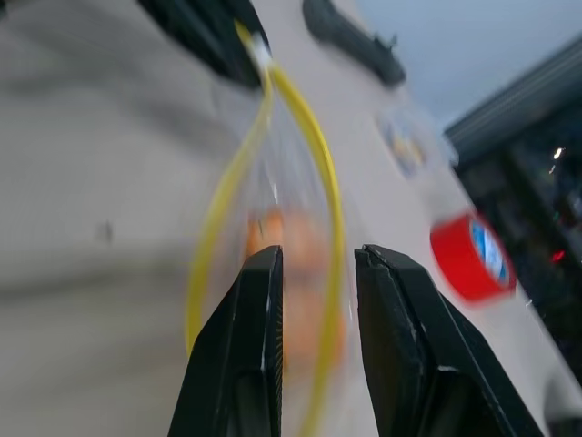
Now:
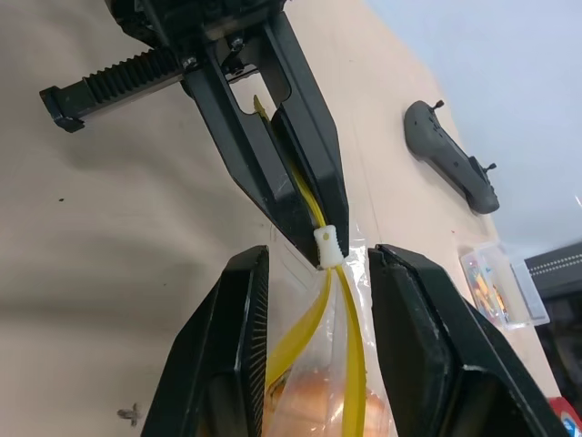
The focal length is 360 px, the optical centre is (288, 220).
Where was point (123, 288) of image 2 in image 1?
[75, 151]
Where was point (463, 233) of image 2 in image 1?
[377, 103]
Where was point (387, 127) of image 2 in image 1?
[287, 17]
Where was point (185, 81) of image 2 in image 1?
out of view
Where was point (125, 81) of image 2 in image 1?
out of view
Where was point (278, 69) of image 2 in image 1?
out of view
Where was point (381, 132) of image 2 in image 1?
[281, 21]
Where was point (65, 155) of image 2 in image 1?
out of view
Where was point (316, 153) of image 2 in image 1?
out of view
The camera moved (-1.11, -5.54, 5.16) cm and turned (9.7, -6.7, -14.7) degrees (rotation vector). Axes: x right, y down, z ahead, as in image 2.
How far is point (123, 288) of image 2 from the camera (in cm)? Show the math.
In image 1: (75, 151)
Lens distortion: small
Without the rotation = (75, 151) rotated by (-9.7, 6.7, 14.7) degrees = (148, 172)
Parallax in y = 172 - 288 = -116 px
Pixels from centre = 172 - 220 = -48 px
Depth = (focal length * move down - pixels from centre * move ahead) / parallax = (360 * (-5.54) - (-48) * 5.16) / (-116) = (-1994.4 - (-247.68)) / (-116) = -1746.72 / (-116) = 15.1 cm
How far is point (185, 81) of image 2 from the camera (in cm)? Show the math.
In image 1: out of view, so can't triangulate
Depth by eye: about 11.5 cm
